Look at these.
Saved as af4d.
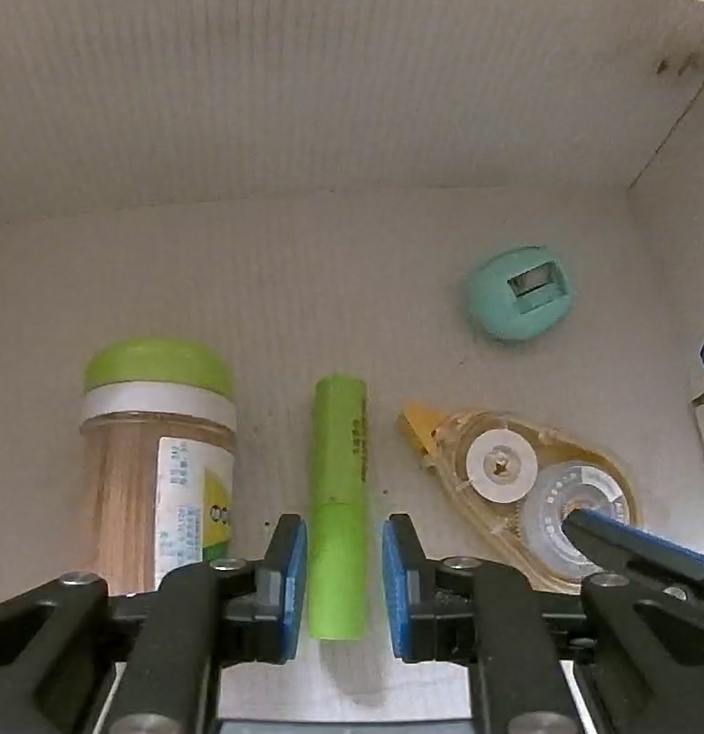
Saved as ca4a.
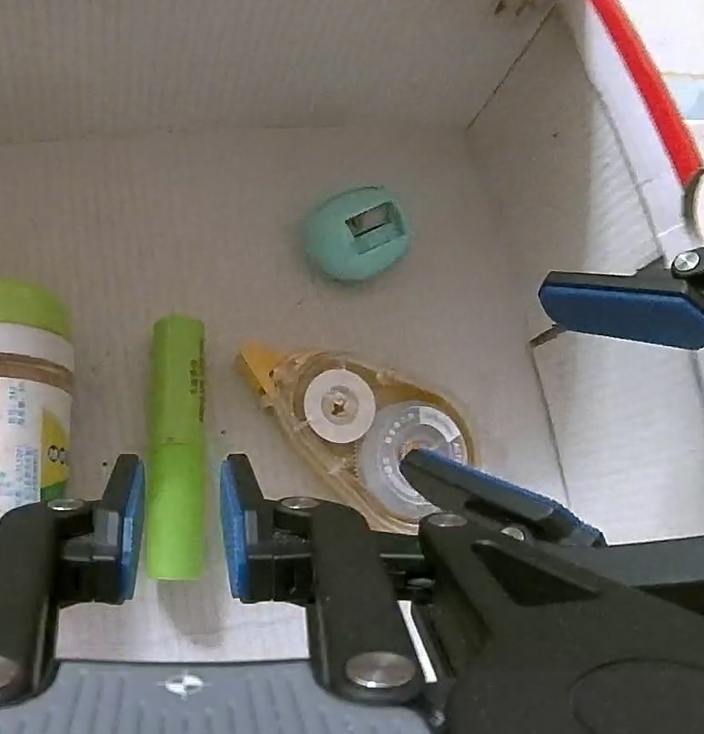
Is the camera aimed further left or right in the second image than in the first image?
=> Right.
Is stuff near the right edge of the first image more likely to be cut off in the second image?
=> No.
